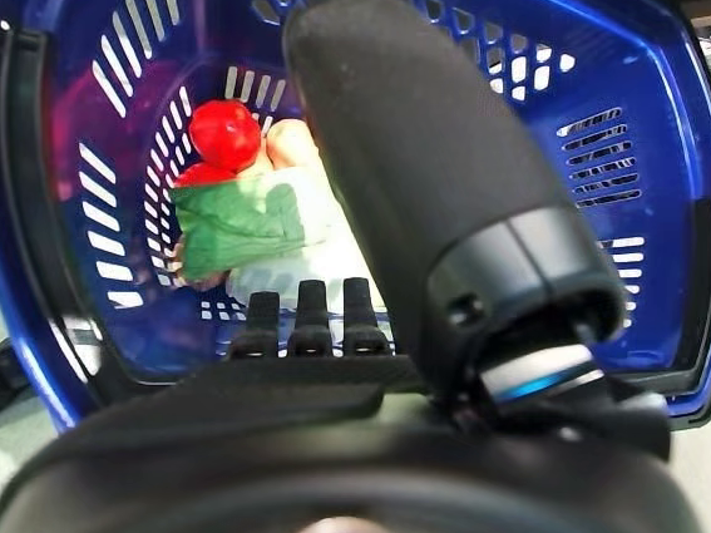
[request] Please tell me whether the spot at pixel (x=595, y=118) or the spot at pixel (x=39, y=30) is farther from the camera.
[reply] spot at pixel (x=595, y=118)
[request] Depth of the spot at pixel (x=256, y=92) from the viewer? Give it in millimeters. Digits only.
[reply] 357
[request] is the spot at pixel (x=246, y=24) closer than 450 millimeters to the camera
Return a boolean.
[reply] True
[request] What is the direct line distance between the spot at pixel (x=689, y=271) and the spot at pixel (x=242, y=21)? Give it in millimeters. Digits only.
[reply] 386
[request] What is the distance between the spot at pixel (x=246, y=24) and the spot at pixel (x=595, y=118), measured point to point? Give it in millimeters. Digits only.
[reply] 313
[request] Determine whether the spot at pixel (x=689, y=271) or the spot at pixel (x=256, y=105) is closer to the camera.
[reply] spot at pixel (x=689, y=271)
